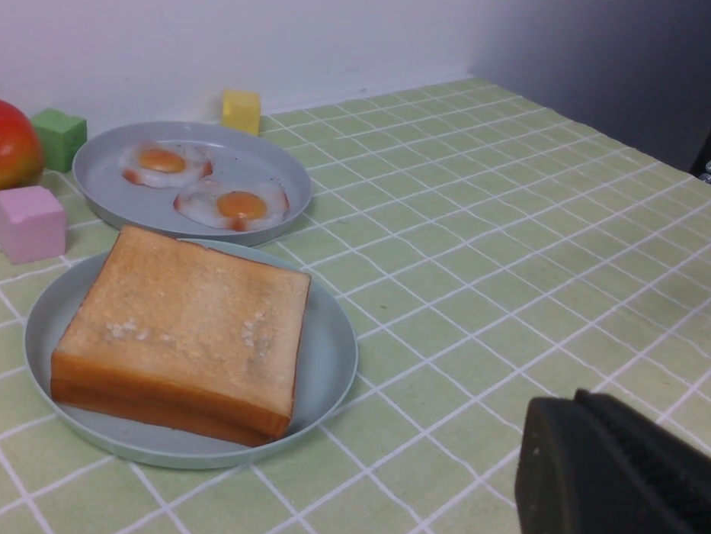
How far apart are the point at (212, 233) and the point at (94, 313) in real space, point to point? No need to be exact. Close to 0.18 m.
Tell me whether the point at (90, 455) is closer to the camera than the point at (277, 36). Reply YES or NO. YES
Distance of the point at (606, 33) relative to the point at (421, 212)? No need to be exact. Roughly 0.74 m in a straight line.
Would the point at (606, 33) be more than 2.5 m from the camera in this shot? Reply YES or NO. NO
